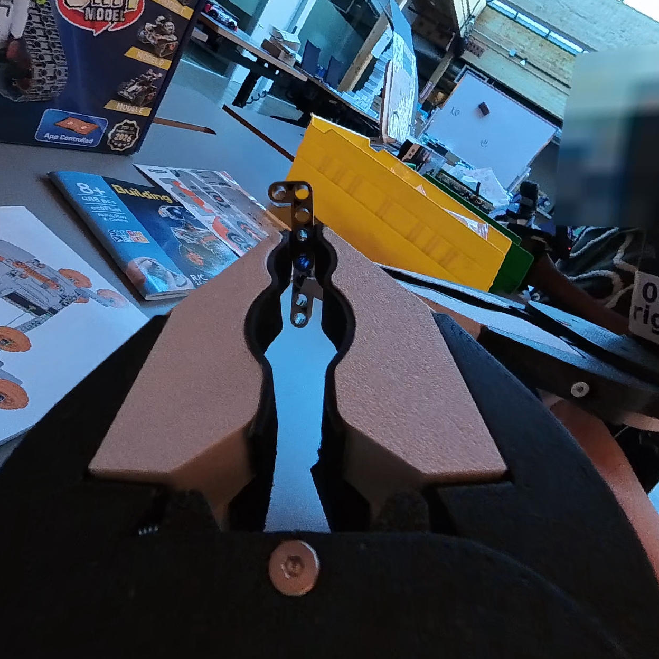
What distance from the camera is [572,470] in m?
0.07

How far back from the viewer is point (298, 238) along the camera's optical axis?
138 millimetres

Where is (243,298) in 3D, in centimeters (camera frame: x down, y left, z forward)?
(-0.9, 2.1, 9.9)

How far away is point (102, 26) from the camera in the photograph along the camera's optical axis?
9.69 inches

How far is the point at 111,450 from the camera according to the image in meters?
0.07

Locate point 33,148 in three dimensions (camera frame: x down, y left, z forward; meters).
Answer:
(-0.132, 0.213, 0.276)

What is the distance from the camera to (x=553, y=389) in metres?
0.15

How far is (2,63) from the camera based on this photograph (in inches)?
8.65

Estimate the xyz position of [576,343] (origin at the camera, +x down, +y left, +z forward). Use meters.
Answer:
(0.002, -0.097, 0.178)

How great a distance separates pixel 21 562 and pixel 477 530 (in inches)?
2.34

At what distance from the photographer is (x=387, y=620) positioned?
51 millimetres

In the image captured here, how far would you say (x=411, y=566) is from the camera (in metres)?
0.06

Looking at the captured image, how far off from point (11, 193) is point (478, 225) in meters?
0.53

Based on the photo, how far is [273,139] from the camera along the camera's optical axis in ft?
2.59
